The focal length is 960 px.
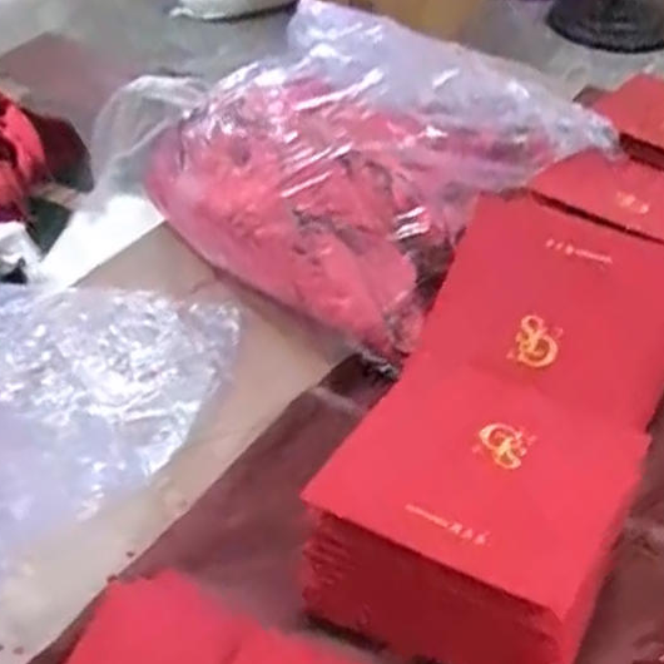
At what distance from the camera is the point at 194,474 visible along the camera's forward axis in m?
0.585

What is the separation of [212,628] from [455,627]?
0.116m

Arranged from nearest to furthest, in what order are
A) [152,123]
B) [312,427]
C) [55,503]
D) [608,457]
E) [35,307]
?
[608,457], [55,503], [312,427], [35,307], [152,123]

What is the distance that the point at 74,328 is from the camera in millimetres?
691

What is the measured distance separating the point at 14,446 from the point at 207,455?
11.4 cm

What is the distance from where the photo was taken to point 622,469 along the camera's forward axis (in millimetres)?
498

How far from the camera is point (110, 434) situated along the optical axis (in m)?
0.587

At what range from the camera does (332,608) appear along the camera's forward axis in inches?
19.56

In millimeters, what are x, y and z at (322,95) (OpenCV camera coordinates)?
(-5, -160, 675)

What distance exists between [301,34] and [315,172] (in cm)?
19.9

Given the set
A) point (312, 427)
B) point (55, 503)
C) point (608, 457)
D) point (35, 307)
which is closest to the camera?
point (608, 457)

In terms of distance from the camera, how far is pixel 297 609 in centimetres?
50.8

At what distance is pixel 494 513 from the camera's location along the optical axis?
470 mm

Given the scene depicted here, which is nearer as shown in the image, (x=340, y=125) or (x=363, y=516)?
(x=363, y=516)

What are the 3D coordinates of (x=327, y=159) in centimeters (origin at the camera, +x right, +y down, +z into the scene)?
(-0.2, -11.2, 64.9)

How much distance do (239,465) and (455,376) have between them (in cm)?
14.3

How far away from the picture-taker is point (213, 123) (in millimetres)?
701

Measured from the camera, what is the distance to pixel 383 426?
1.658ft

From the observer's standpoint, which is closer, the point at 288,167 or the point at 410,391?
the point at 410,391

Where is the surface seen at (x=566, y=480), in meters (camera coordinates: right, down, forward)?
(0.121, 0.077, 0.486)

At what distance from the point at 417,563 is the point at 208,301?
1.020 feet

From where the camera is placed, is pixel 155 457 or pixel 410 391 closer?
pixel 410 391

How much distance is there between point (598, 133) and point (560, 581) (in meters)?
0.427
